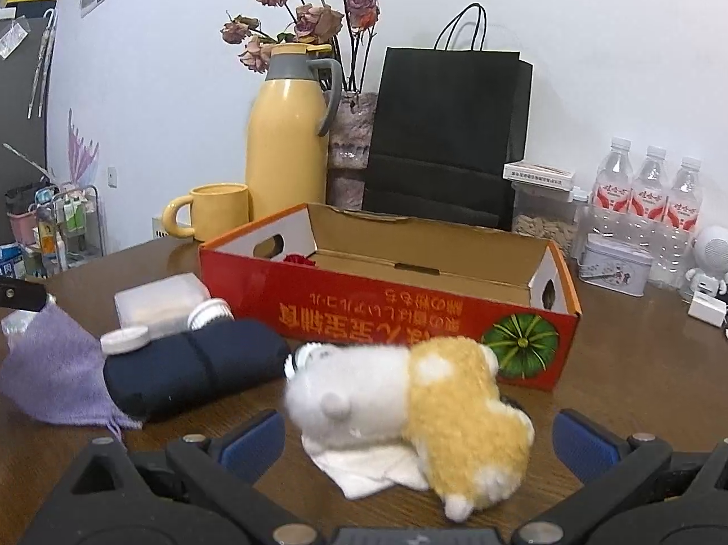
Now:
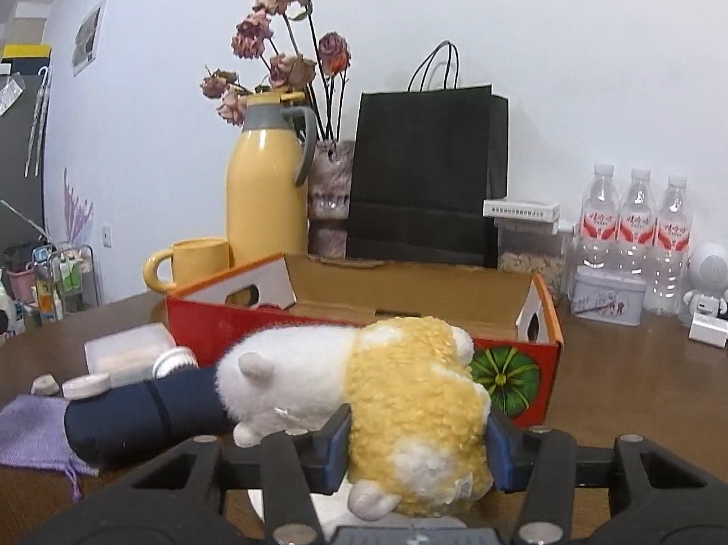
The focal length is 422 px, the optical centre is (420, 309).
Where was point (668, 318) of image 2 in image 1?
[670, 291]
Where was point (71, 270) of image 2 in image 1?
[75, 211]
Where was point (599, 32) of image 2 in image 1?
[628, 10]
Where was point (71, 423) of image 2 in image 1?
[113, 379]
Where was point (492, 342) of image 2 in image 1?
[517, 308]
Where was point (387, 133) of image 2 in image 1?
[411, 89]
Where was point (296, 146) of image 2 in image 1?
[321, 97]
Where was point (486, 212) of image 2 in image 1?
[506, 176]
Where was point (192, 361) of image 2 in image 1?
[227, 313]
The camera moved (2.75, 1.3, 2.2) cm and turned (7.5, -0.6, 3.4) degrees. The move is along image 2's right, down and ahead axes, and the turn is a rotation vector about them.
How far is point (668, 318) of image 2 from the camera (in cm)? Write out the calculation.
In image 1: (670, 291)
Lens distortion: too large to triangulate
Depth by eye: about 57.6 cm
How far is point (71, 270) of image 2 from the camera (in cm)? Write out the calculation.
In image 1: (75, 211)
Lens distortion: too large to triangulate
Depth by eye: about 129.3 cm
